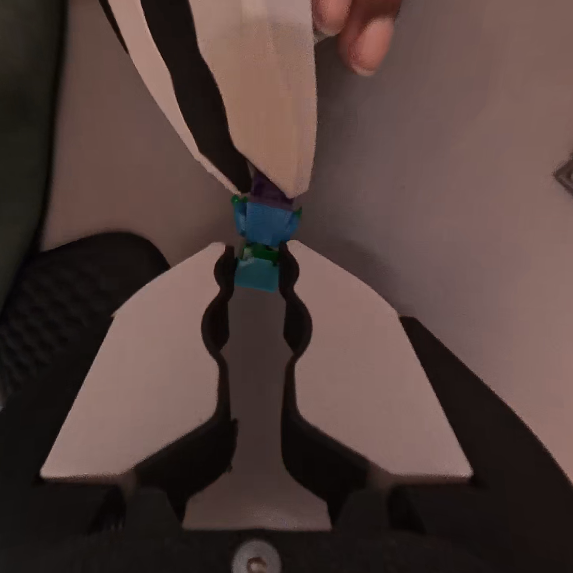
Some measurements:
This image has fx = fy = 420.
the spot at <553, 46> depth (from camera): 141 millimeters
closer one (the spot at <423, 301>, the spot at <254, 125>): the spot at <254, 125>
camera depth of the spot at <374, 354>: 87 millimeters
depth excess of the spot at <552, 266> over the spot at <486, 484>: 84 millimeters
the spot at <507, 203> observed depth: 153 millimeters
